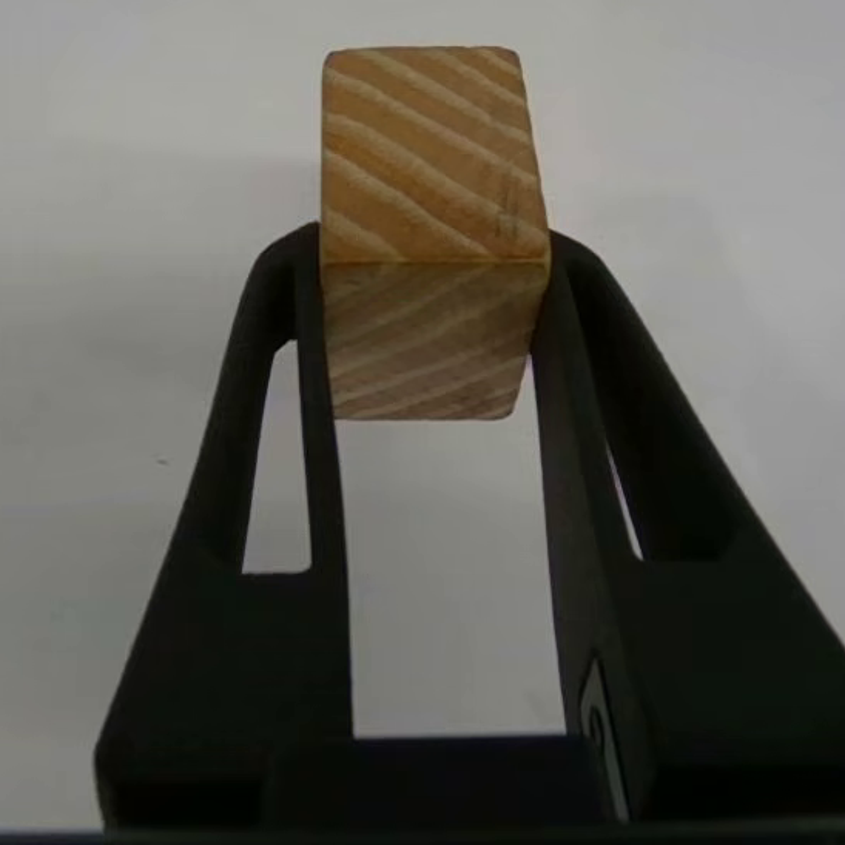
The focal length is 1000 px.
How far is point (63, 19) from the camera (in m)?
0.200
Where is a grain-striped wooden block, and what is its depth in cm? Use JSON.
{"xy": [432, 199], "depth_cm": 11.9}
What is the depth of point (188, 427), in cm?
20.2
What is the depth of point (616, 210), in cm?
20.6
